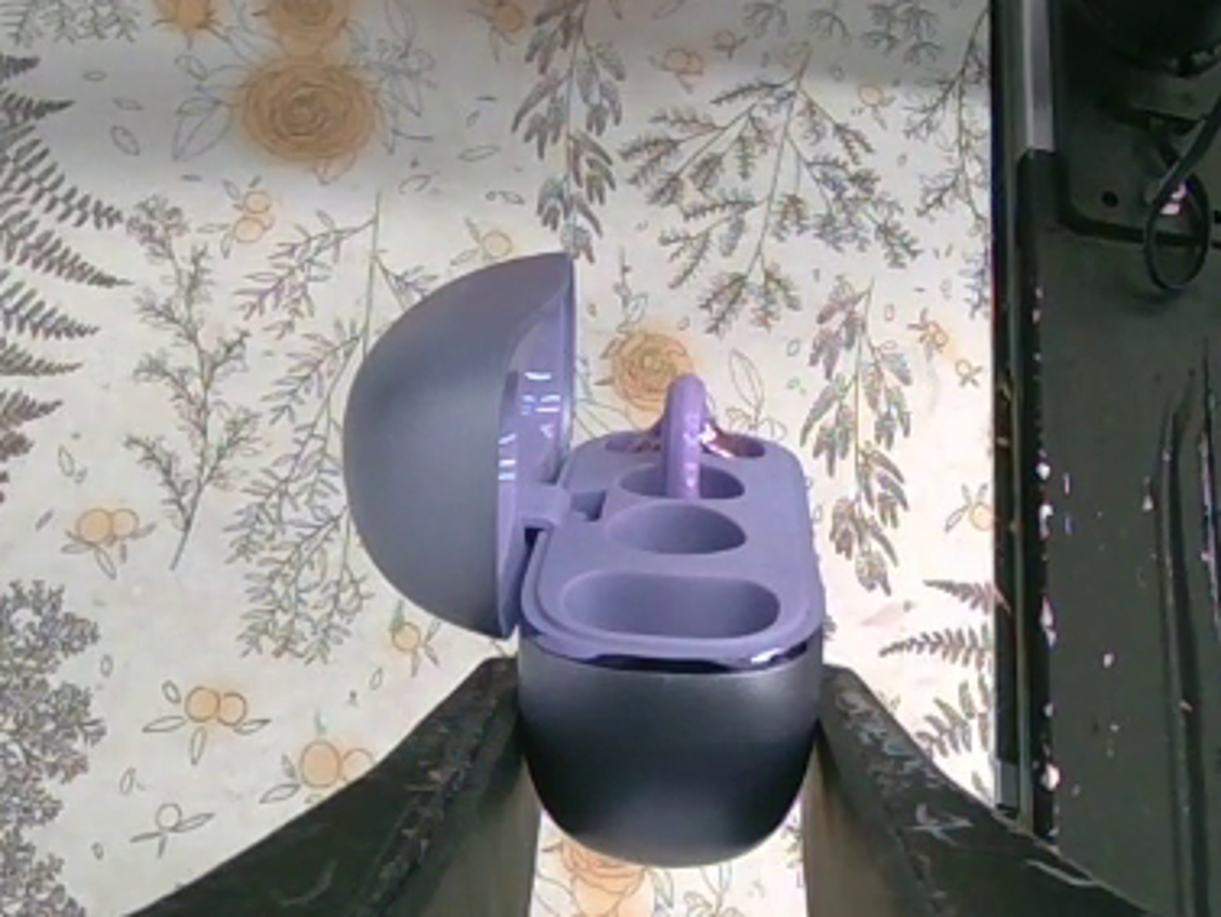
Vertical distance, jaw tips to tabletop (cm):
25
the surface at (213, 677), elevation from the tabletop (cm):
0
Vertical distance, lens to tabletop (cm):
40
